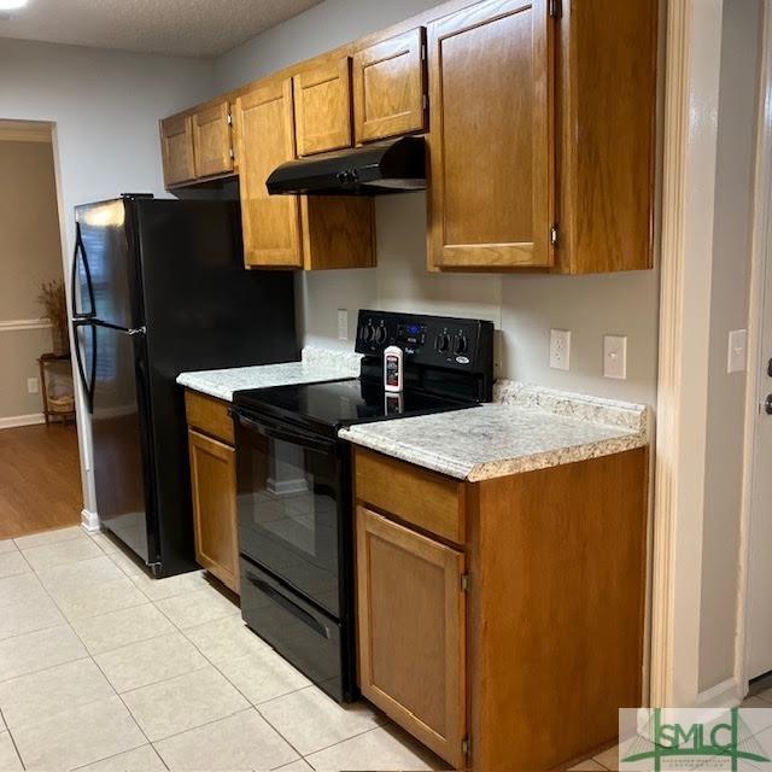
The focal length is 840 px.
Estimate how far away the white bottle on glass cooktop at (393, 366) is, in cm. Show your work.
Edges: (393, 345), (393, 392)
Actual size ≈ 16.5 cm
Size in pixels = 392 - 345 = 47 px
Depth = focal length × actual size / size in pixels = 840 × 16.5 / 47 = 294.9 cm
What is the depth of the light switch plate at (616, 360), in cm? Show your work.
Edges: (614, 335), (614, 379)
Actual size ≈ 12.2 cm
Size in pixels = 379 - 335 = 44 px
Depth = focal length × actual size / size in pixels = 840 × 12.2 / 44 = 232.9 cm
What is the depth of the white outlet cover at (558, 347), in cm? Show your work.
Edges: (560, 329), (559, 370)
Actual size ≈ 12.1 cm
Size in pixels = √((560 - 559)² + (370 - 329)²) = 41 px
Depth = focal length × actual size / size in pixels = 840 × 12.1 / 41 = 247.9 cm
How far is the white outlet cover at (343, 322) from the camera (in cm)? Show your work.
Edges: (343, 308), (343, 340)
Actual size ≈ 13.5 cm
Size in pixels = 340 - 308 = 32 px
Depth = focal length × actual size / size in pixels = 840 × 13.5 / 32 = 354.4 cm
